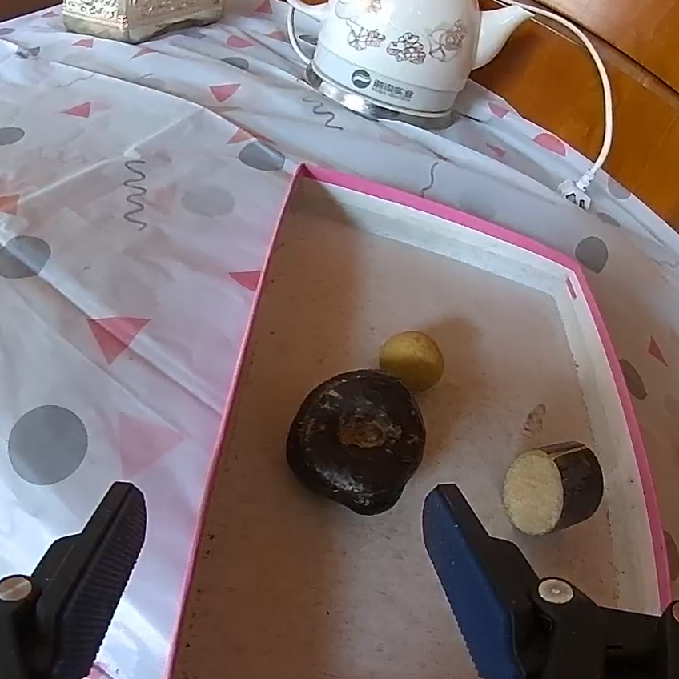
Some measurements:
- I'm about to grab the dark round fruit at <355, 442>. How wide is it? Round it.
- I'd put it at 4 centimeters.
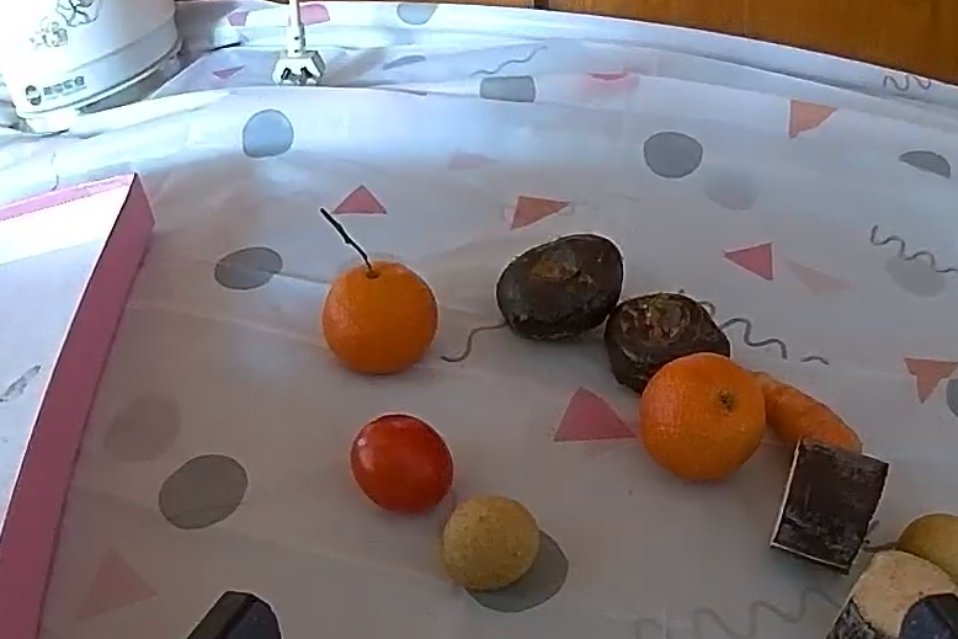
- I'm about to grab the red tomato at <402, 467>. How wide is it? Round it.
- I'd put it at 3 centimeters.
